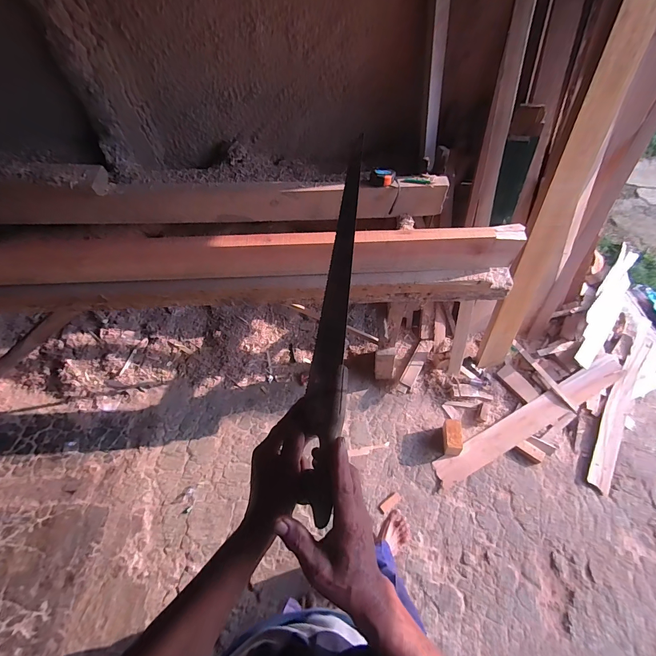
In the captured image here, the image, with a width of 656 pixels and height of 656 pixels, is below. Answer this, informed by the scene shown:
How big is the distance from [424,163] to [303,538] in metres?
1.32

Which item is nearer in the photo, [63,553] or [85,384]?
[63,553]

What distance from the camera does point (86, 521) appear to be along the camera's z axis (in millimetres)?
1213

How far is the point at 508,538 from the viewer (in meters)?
1.23

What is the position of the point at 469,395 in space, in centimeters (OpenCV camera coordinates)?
(62.4, 29.7, 148.6)

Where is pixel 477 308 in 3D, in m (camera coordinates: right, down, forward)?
(0.694, -0.088, 1.569)

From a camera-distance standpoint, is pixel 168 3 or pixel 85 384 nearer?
pixel 168 3

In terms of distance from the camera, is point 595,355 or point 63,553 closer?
point 63,553

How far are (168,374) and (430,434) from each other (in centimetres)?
117.4

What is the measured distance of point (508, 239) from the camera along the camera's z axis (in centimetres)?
88.7

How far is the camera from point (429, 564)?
118.2cm

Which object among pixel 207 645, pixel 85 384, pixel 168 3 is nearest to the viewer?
pixel 207 645

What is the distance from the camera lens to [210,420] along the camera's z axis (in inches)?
56.83

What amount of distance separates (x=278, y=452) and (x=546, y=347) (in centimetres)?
157.6

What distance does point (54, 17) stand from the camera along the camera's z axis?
97.9cm

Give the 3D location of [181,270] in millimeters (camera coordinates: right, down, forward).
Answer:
(-409, -160, 944)

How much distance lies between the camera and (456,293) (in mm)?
1015

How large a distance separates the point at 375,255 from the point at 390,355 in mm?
538

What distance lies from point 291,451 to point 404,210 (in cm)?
103.7

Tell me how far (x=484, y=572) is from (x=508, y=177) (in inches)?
53.66

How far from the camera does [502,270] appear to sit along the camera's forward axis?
1027mm

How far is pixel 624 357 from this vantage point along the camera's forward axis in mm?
1537

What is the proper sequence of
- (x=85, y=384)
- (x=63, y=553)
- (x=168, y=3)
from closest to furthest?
(x=168, y=3) → (x=63, y=553) → (x=85, y=384)
